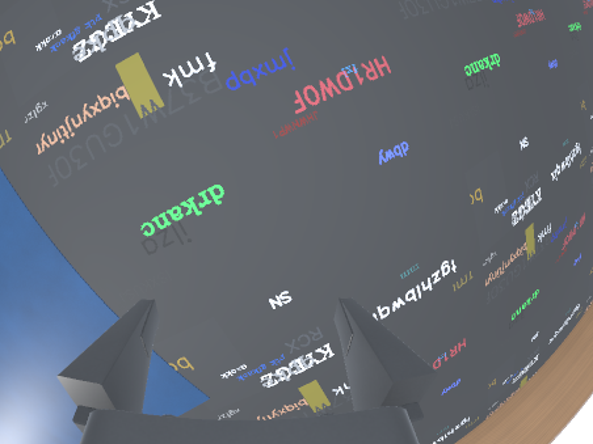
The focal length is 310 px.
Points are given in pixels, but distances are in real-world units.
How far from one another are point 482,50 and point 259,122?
20.9 cm

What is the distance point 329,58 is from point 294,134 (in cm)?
5.7

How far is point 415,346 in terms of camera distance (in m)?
0.25

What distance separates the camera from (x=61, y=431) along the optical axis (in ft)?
0.61

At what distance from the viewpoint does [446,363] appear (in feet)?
0.90

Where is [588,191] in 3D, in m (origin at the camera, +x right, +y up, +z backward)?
(0.415, 0.036, -0.302)

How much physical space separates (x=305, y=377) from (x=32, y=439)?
29.5 centimetres

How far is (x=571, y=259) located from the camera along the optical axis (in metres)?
0.32

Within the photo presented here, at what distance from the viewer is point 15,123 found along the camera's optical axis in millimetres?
134

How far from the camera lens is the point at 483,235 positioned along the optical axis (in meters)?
0.25

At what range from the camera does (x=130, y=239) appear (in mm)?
172

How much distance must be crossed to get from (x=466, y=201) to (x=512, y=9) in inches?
8.39

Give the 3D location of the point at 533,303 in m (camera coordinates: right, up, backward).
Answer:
(0.297, -0.101, -0.301)

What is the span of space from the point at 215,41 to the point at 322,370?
0.814 ft

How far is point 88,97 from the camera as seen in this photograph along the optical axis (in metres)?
0.15

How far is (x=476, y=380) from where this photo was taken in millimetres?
302

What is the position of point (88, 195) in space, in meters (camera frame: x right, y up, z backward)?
(-0.126, 0.016, -0.159)
